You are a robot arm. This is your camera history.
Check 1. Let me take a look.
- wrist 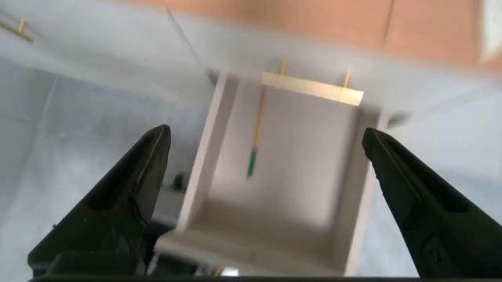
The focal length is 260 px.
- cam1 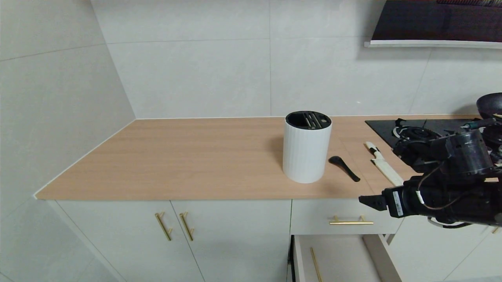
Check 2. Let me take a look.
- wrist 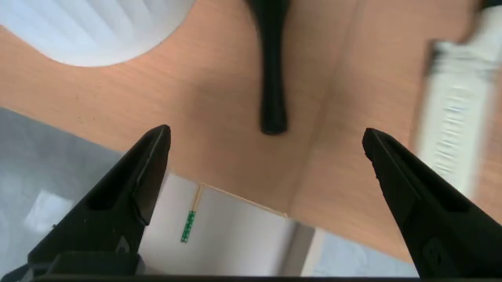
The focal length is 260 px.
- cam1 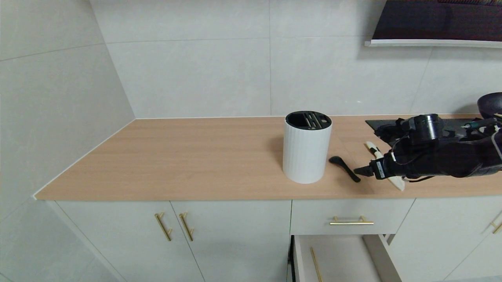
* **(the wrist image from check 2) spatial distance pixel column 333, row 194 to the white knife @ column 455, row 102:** 0.11 m.
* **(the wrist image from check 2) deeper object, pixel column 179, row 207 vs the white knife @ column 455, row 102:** Pixel column 179, row 207.
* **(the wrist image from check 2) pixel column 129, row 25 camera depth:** 0.19 m.
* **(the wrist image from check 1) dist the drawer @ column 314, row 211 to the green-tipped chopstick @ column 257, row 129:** 0.25 m.
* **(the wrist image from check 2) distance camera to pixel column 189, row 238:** 0.58 m.
